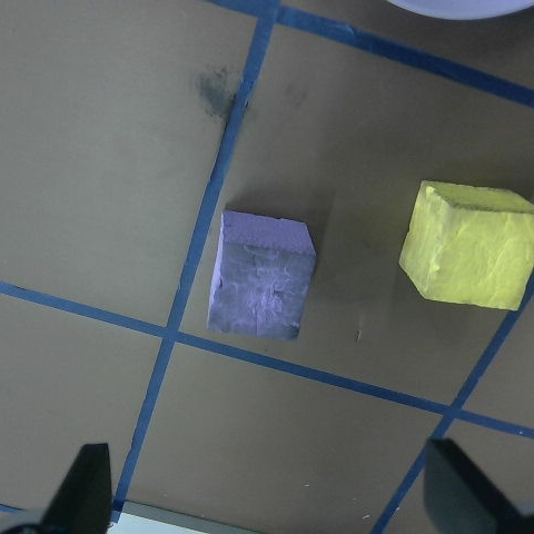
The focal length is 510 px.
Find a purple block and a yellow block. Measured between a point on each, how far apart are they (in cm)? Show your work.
Purple block: pixel (260, 274), depth ≈ 31.3 cm
Yellow block: pixel (475, 244), depth ≈ 30.0 cm
Offset in the image plane ≈ 12.6 cm
Depth offset = 31.3 − 30.0 = 1.3 cm
Distance = √(offset in the image plane² + depth offset²) = √(12.6² + 1.3²) = 12.7 cm
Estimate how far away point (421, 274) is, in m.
0.325
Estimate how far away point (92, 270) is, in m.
0.381
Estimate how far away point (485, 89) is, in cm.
31.9
